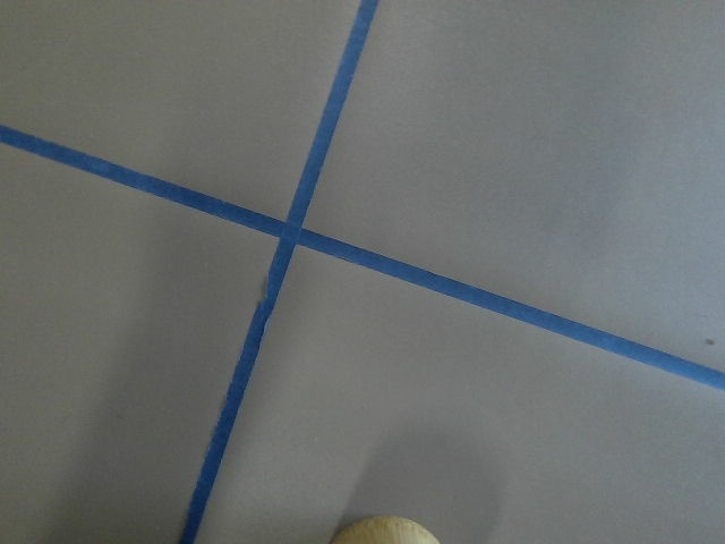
### Checking: how far is the surface at <230, 236> from the surface at <557, 460>?
[1] 0.24 m [2] 0.12 m
1

### Could you estimate how far the surface at <83, 146> is from the camera?
[1] 0.07 m [2] 0.15 m [3] 0.31 m
3

### Now find how far the surface at <271, 189> is from the surface at <645, 76>.
[1] 0.23 m [2] 0.11 m
1

### Compute the depth of the surface at <332, 154> in camera coordinates.
[1] 0.31 m [2] 0.60 m
1

### The surface at <688, 449> — depth?
[1] 0.62 m [2] 0.16 m [3] 0.31 m
3

### Estimate the distance from the camera to the surface at <645, 76>.
[1] 0.31 m [2] 0.49 m
1

### How far would I have to move to get from the surface at <83, 146> to the surface at <688, 449> in a straight line?
[1] 1.96 m [2] 0.18 m [3] 0.89 m [4] 0.41 m
4

